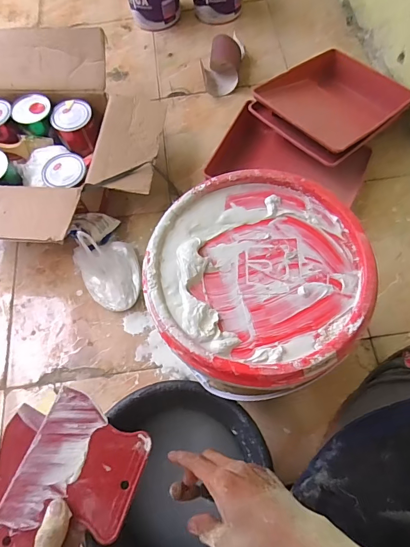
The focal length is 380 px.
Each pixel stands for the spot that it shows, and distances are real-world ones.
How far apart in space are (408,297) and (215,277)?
573 millimetres

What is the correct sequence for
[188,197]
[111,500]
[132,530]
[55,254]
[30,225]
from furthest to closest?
[55,254] → [30,225] → [132,530] → [188,197] → [111,500]

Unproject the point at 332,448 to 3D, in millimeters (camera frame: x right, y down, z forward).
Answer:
(172, 237, 511)

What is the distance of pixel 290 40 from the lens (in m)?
1.25

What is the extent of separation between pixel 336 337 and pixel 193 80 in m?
1.01

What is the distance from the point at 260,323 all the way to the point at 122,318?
1.533ft

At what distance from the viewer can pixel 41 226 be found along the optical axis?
2.595ft

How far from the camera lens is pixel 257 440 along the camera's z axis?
0.60 meters

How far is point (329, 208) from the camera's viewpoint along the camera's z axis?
54.2 centimetres

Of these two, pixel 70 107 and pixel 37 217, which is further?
pixel 70 107

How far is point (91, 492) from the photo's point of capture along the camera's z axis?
0.37 metres

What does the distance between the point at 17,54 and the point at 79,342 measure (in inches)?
29.90

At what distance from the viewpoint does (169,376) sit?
0.81 metres

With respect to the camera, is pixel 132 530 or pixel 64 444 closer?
pixel 64 444

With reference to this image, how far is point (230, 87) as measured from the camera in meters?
1.15

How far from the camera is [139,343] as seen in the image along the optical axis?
0.85 metres

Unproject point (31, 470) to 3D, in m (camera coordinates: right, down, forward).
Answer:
(-0.167, 0.190, 0.365)

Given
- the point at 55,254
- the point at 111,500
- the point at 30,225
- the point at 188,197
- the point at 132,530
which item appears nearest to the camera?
the point at 111,500

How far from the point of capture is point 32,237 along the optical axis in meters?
0.79

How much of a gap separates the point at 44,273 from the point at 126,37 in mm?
897

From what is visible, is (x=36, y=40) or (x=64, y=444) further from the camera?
(x=36, y=40)

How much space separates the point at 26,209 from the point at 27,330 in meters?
0.28

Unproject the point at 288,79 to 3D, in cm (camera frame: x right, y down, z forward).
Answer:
(24.9, -57.7, 112.4)
